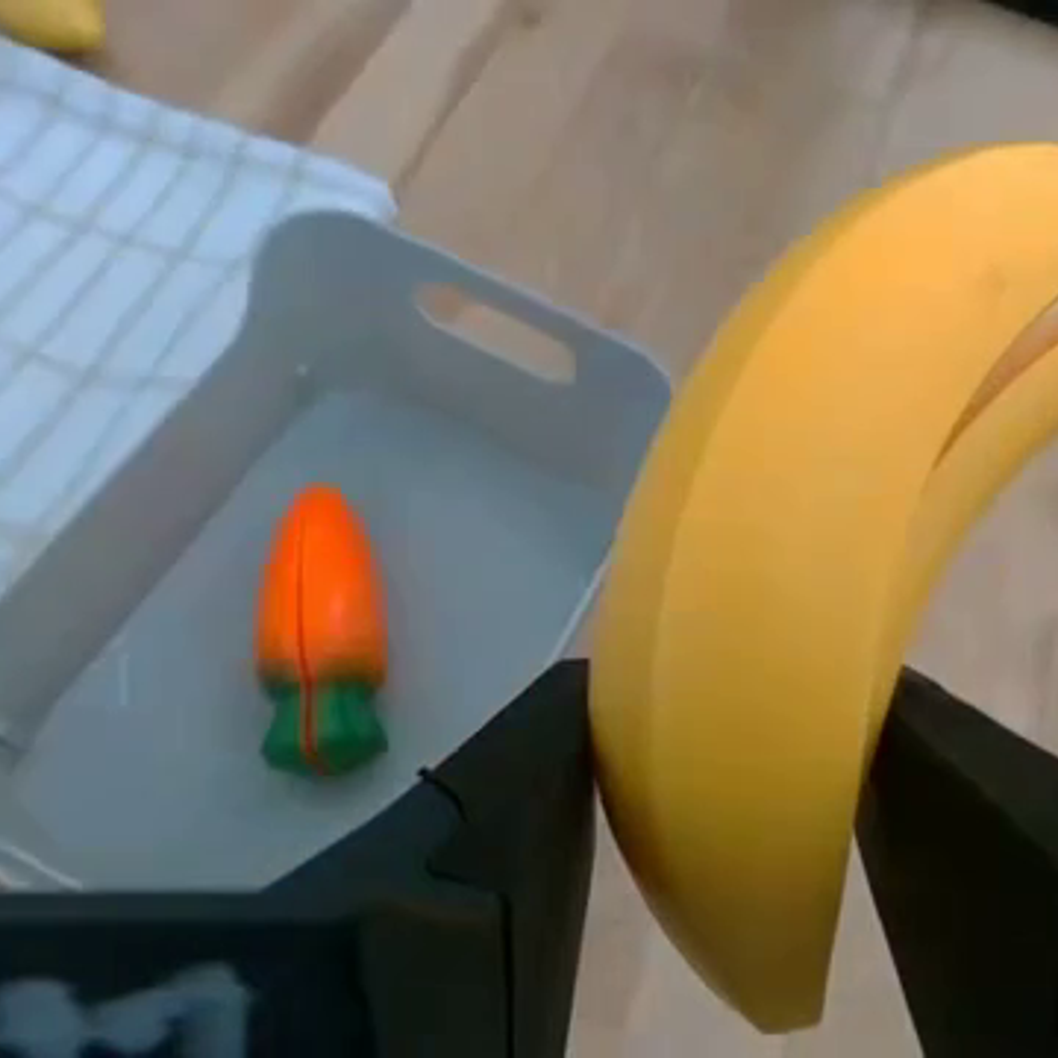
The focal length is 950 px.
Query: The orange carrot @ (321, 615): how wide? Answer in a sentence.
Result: To grasp the orange carrot @ (321, 615), the gripper must open about 3.5 centimetres.
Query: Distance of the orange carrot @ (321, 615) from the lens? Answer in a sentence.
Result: The range from the camera to the orange carrot @ (321, 615) is 26.9 centimetres.
